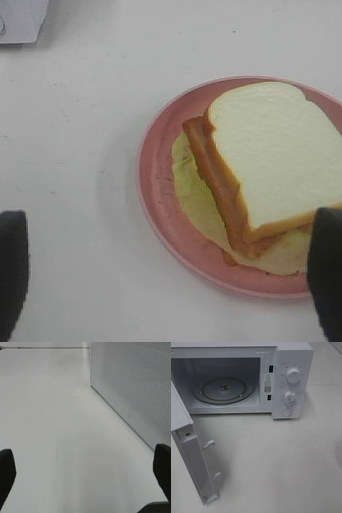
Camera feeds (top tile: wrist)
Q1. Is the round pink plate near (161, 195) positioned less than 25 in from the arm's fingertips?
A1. Yes.

